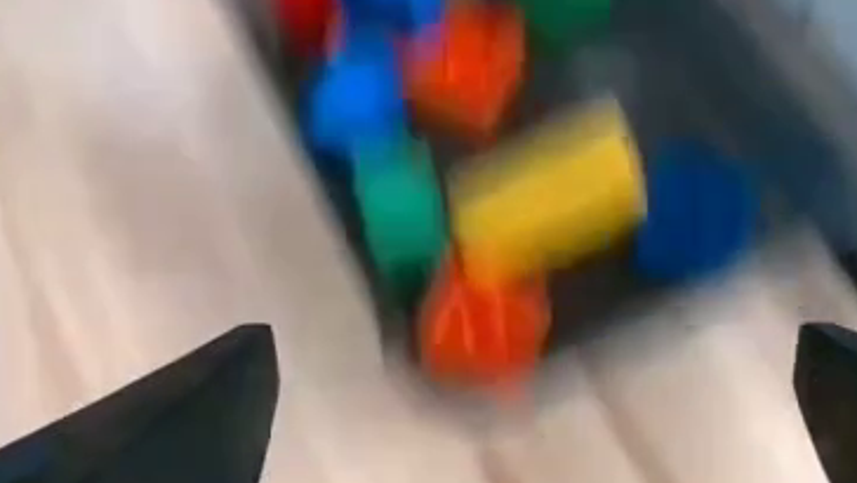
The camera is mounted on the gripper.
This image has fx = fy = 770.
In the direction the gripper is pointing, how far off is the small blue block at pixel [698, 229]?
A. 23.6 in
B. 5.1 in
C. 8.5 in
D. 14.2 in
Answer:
B
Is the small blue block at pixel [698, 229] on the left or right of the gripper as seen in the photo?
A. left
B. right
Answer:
B
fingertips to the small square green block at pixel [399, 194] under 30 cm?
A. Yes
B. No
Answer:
A
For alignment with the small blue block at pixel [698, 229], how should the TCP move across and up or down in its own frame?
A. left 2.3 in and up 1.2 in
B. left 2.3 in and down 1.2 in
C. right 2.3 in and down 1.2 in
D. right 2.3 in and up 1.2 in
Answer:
C
